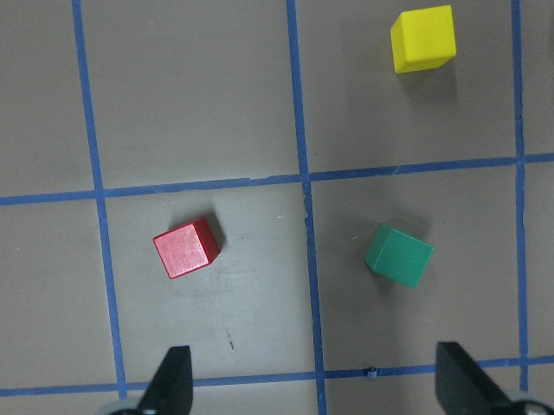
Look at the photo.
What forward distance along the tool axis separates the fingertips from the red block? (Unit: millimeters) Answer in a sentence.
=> The red block lies ahead of the gripper tips, along the gripper axis, by 255 mm.
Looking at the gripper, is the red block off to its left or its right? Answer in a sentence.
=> Horizontally, the red block is offset from the gripper to the left.
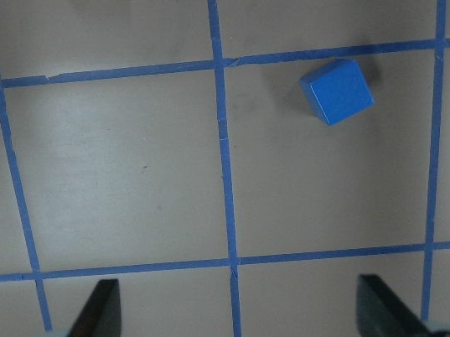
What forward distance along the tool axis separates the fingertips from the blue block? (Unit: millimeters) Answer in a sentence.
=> The blue block lies ahead of the gripper tips, along the gripper axis, by 228 mm.
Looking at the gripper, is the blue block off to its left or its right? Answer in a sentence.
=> Horizontally, the blue block is offset from the gripper to the right.
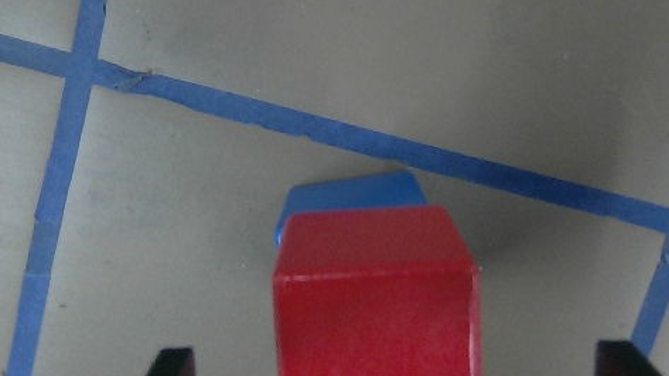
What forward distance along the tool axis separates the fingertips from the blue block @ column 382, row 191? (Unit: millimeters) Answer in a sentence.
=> The blue block @ column 382, row 191 lies ahead of the gripper tips, along the gripper axis, by 69 mm.
